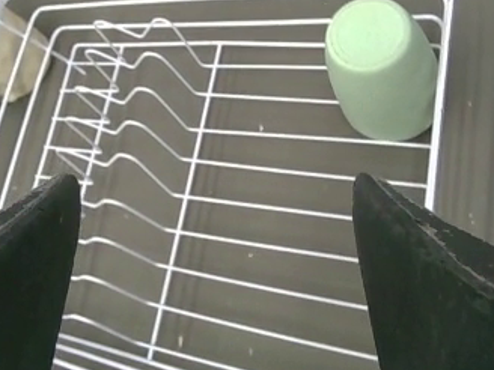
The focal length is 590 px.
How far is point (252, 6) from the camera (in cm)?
55.2
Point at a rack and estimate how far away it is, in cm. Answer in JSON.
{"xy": [216, 319], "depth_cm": 46.0}
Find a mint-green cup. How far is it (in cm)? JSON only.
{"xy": [378, 54], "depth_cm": 35.0}
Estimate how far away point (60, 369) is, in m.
0.51
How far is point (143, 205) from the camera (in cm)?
52.8
